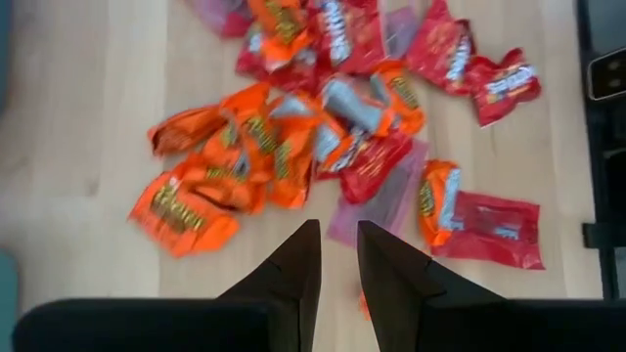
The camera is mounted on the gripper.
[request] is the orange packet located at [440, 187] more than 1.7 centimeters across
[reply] Yes
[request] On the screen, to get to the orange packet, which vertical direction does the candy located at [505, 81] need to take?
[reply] down
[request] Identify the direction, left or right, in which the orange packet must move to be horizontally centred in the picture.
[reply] left
